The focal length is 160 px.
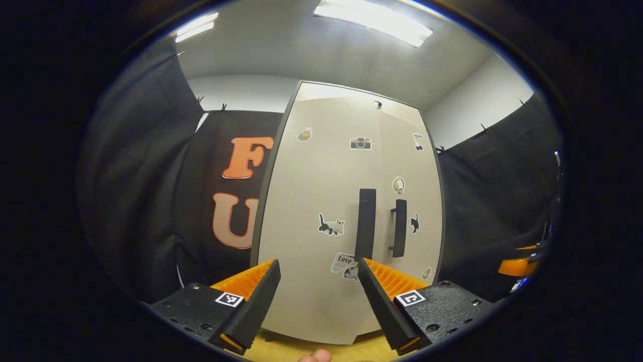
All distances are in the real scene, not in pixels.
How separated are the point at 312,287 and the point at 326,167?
29.9 centimetres

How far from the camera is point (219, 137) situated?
830mm

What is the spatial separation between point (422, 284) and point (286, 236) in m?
0.27

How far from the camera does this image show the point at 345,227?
0.31 meters

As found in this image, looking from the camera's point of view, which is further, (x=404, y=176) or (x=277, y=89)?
(x=277, y=89)

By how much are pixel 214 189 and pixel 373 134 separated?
33.96 inches

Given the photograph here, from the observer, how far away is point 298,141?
38.8 centimetres

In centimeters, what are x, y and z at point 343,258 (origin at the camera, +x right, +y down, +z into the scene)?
(4.7, 16.7, 28.8)

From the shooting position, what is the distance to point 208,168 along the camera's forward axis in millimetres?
784

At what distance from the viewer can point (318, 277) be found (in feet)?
0.88

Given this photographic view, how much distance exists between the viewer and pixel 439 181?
405mm

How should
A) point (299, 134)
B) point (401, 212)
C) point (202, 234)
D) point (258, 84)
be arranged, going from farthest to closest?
point (258, 84)
point (202, 234)
point (299, 134)
point (401, 212)

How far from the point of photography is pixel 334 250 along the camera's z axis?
0.963 ft

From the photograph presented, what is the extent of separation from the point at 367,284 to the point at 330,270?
0.20 m

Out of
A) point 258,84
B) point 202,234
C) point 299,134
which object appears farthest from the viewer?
point 258,84

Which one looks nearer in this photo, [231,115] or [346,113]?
[346,113]

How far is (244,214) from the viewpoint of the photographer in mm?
791

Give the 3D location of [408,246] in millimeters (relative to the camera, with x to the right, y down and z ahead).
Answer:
(214, 170, 321)

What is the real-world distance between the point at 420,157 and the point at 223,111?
1185 mm

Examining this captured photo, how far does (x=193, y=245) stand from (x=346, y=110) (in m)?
1.10

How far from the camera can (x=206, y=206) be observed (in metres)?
0.75

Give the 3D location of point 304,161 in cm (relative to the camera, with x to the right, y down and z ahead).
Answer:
(-3.7, -6.1, 36.7)

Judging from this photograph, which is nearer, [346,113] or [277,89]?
[346,113]
